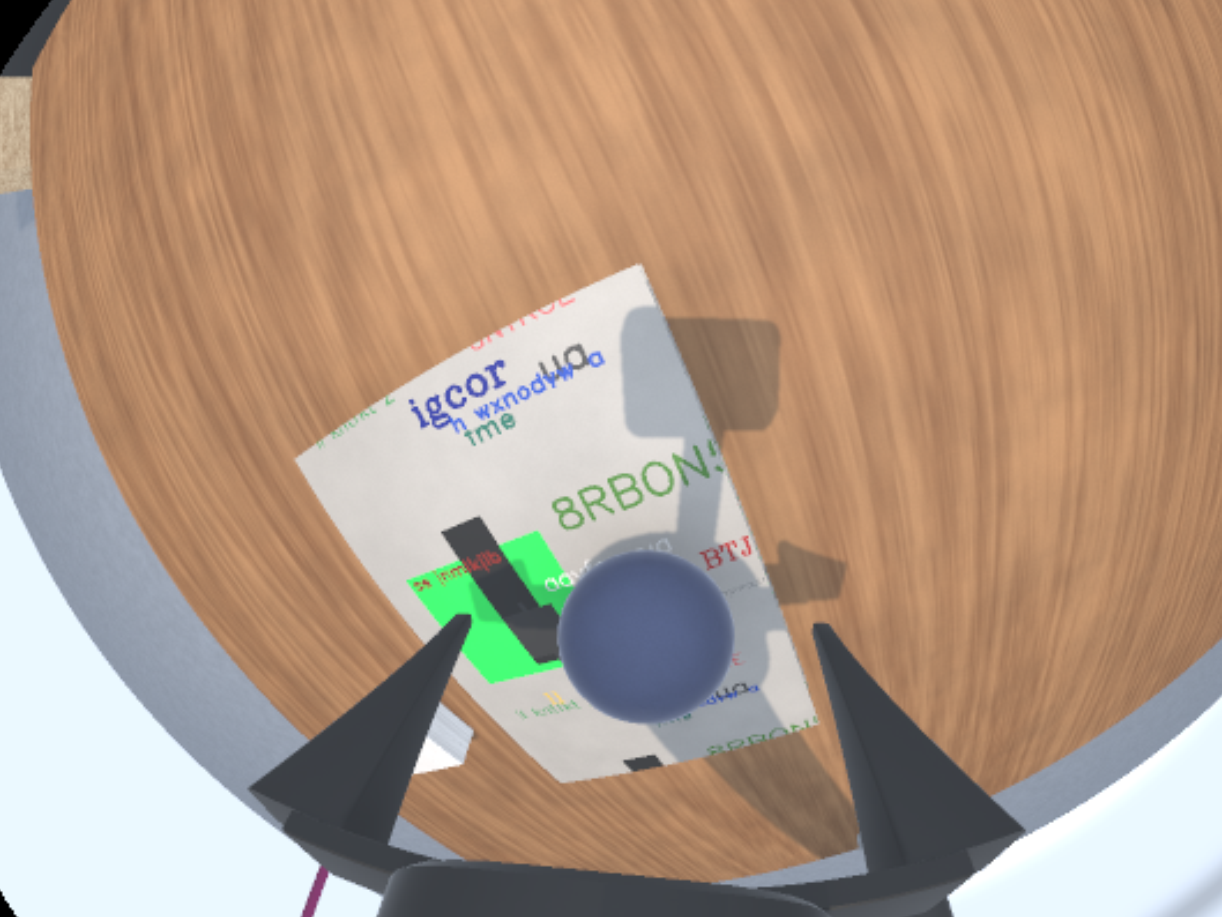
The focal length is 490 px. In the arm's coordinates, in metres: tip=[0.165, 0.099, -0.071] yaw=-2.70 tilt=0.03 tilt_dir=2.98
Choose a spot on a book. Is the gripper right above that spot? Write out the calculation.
Book: pixel (550, 500)
Spot straight below the gripper: (638, 627)
Gap right in the picture ≈ -0.035 m
Gap up in the picture ≈ 0.015 m
Picture right, in the arm's axes = (cos(yaw), sin(yaw)) = (cos(-2.70), sin(-2.70)) = (-0.904, -0.427)
Picture up, in the arm's axes = (-sin(yaw), cos(yaw)) = (0.427, -0.904)
Move = gap right × picture right + gap up × picture up = -0.035 × (-0.904, -0.427) + 0.015 × (0.427, -0.904) = (0.038, 0.001) m
New position = tip + move = (0.165, 0.099) + (0.038, 0.001) = (0.203, 0.100) m
Length of the move = √(0.038² + 0.001²) = 0.038 m
Lined up (within 0.02 m)? 0.038 ≥ 0.02, so no
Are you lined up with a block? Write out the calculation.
Block: pixel (444, 742)
Spot straight below the gripper: (638, 627)
Gap right in the picture ≈ -0.132 m
Gap up in the picture ≈ -0.165 m
Picture right, in the arm's axes = (cos(yaw), sin(yaw)) = (cos(-2.70), sin(-2.70)) = (-0.904, -0.427)
Picture up, in the arm's axes = (-sin(yaw), cos(yaw)) = (0.427, -0.904)
Move = gap right × picture right + gap up × picture up = -0.132 × (-0.904, -0.427) + (-0.165) × (0.427, -0.904) = (0.049, 0.206) m
New position = tip + move = (0.165, 0.099) + (0.049, 0.206) = (0.214, 0.305) m
Length of the move = √(0.049² + 0.206²) = 0.212 m
Lined up (within 0.02 m)? 0.212 ≥ 0.02, so no
